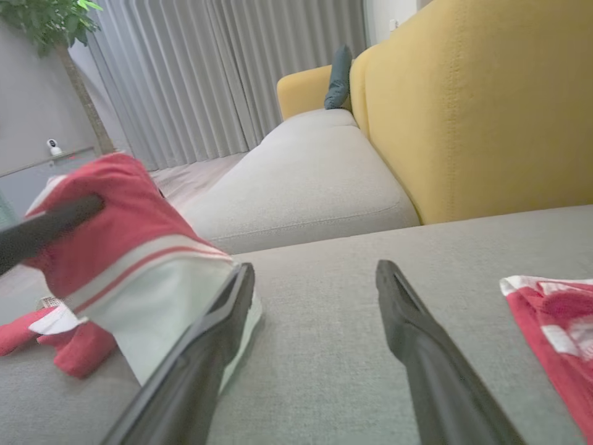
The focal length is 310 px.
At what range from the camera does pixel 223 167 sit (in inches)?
129.42

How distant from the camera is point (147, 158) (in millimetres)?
4008

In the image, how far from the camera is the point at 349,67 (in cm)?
220.0

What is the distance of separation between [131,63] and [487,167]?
417.4 cm

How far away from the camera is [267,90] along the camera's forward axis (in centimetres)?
358.9

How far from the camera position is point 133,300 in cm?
19.7

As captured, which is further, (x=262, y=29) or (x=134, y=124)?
(x=134, y=124)

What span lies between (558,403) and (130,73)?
443.1 centimetres

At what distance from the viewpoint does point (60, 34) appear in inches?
112.75

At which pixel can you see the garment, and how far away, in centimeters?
(125, 246), 19.9 centimeters

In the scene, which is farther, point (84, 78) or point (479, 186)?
point (84, 78)

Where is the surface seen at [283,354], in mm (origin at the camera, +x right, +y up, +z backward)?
(-11, -103, -231)

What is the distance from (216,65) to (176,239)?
3.82 metres

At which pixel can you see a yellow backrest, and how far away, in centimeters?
(502,105), 42.0 centimeters

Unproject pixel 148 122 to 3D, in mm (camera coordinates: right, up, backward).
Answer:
(-1787, 1200, -3853)

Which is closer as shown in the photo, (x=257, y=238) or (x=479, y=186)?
(x=479, y=186)

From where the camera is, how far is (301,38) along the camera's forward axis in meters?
3.35

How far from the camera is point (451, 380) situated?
2.34 inches

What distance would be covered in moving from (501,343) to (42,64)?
13.157ft
